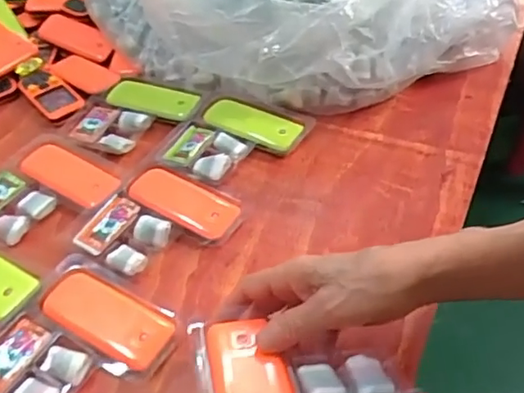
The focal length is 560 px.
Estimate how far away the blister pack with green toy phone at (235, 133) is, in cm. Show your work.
Edges: (157, 160), (314, 123)
Actual span parallel to the image plane ≈ 16.4 cm
Span in pixels = √((314 - 157)² + (160 - 123)²) = 161 px
Depth = focal length · actual span / span in pixels = 560 · 16.4 / 161 = 57.0 cm
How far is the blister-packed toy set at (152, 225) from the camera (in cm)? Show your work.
Edges: (77, 247), (219, 191)
Actual span parallel to the image plane ≈ 13.5 cm
Span in pixels = √((219 - 77)² + (247 - 191)²) = 153 px
Depth = focal length · actual span / span in pixels = 560 · 13.5 / 153 = 49.4 cm
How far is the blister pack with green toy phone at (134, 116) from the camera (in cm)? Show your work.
Edges: (69, 136), (200, 96)
Actual span parallel to the image plane ≈ 15.0 cm
Span in pixels = √((200 - 69)² + (136 - 96)²) = 137 px
Depth = focal length · actual span / span in pixels = 560 · 15.0 / 137 = 61.3 cm
